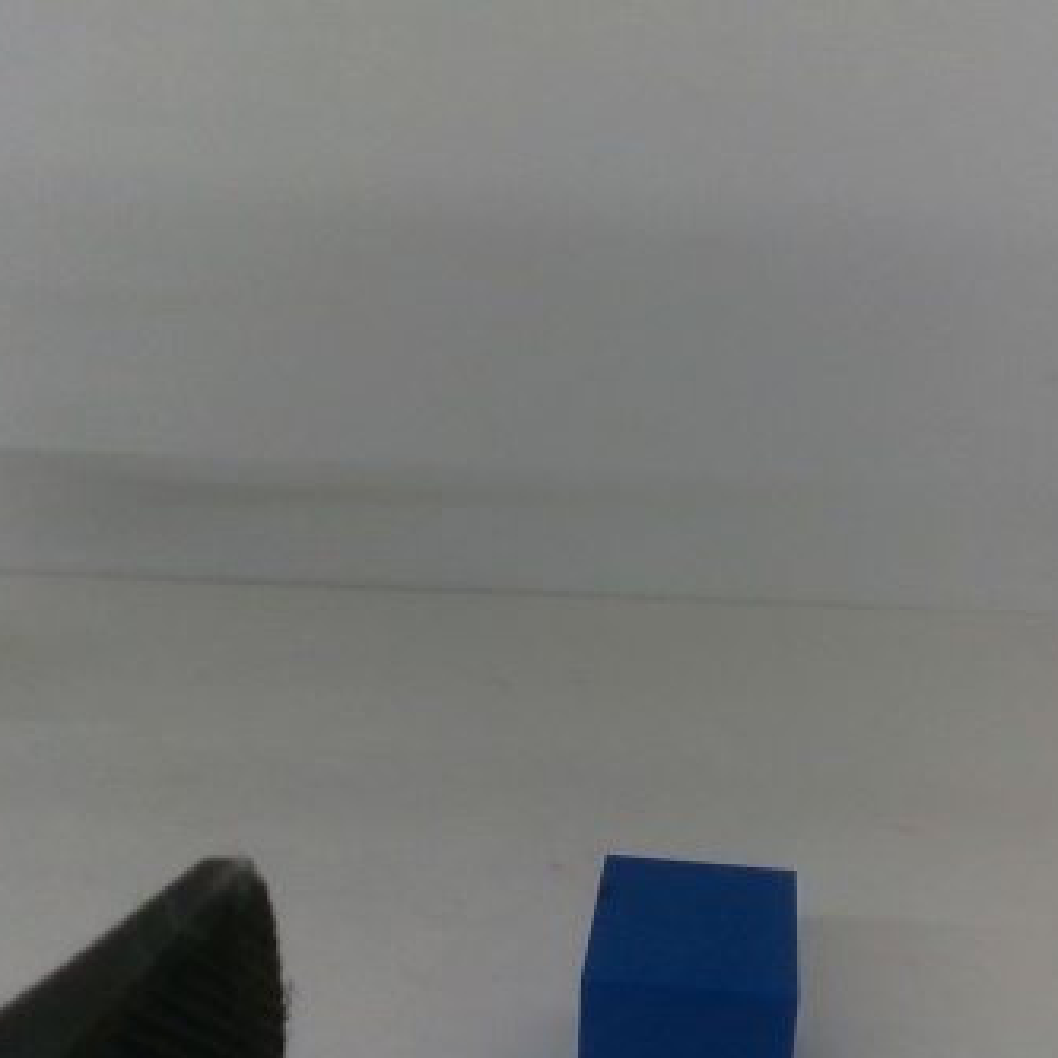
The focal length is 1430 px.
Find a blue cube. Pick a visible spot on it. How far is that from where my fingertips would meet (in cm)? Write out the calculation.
Where the fingertips would meet: at (712, 966), depth ≈ 11.9 cm
Blue cube: at (694, 992), depth ≈ 32.1 cm
Forward = object depth - fingertip depth = 32.1 - 11.9 = 20.2 cm
Right of the fingertips ≈ 0.8 cm
Down from the fingertips ≈ 6.0 cm
Distance = √(forward² + right² + down²) = √(20.2² + 0.8² + 6.0²) = 21.1 cm
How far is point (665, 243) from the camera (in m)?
0.60
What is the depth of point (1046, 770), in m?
0.53
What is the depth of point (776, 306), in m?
0.61
